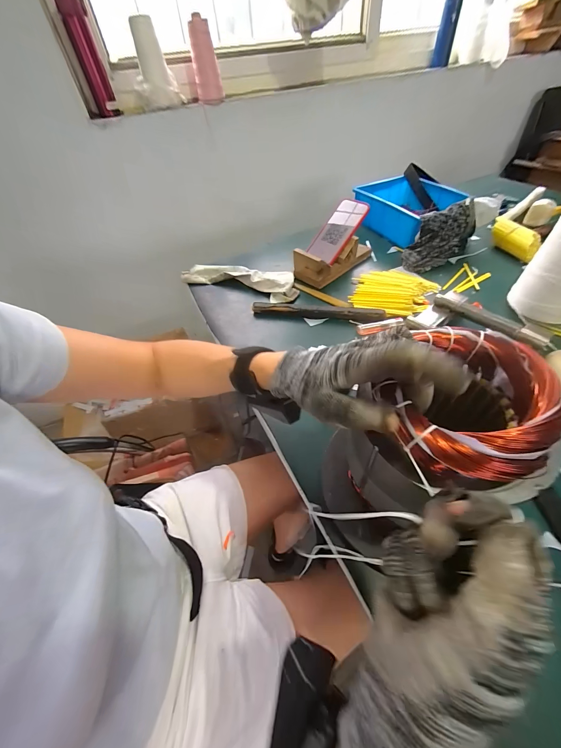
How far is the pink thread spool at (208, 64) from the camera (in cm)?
75.9
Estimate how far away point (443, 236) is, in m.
0.608
